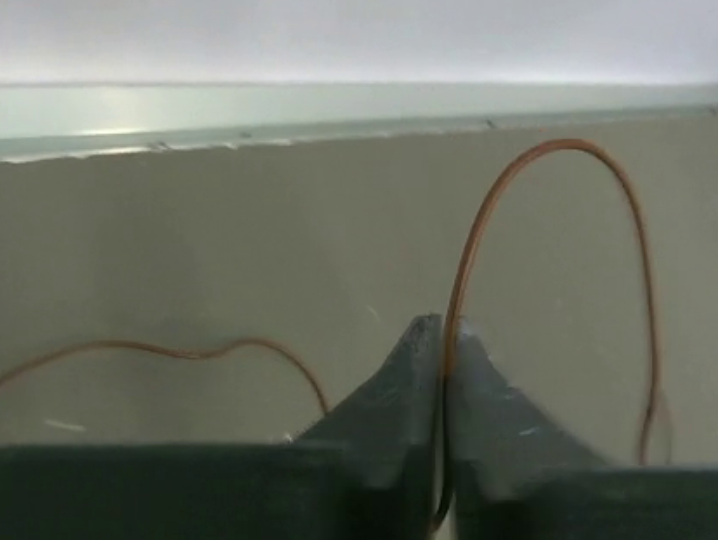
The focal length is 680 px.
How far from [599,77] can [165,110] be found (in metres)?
0.333

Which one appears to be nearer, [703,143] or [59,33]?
[59,33]

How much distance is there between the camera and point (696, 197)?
50.6 cm

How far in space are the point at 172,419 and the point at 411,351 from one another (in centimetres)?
15.2

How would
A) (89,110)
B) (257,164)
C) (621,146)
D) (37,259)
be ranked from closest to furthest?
(37,259), (89,110), (257,164), (621,146)

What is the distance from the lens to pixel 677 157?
0.510 m

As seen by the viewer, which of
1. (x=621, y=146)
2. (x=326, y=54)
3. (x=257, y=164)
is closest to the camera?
(x=257, y=164)

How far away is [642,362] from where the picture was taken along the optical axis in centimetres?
40.1

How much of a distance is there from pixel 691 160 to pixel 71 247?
1.537 ft

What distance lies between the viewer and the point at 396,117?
358 mm

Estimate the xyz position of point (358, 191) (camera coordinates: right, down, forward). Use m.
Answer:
(0.000, -0.037, 0.323)

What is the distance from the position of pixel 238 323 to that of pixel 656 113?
1.335 ft

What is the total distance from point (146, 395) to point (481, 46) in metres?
0.255

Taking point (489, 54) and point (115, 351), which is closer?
point (115, 351)

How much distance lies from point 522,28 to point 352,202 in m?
0.150

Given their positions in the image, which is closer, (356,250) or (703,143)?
(356,250)

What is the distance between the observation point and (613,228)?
0.429 m

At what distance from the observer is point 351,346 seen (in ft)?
0.962

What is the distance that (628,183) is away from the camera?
458 mm

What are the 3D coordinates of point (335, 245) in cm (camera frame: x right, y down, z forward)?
(-1.0, -1.1, 30.6)

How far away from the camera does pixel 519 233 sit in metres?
0.376

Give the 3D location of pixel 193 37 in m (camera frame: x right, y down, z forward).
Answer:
(-0.067, -0.094, 0.280)

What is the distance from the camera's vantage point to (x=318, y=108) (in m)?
0.332
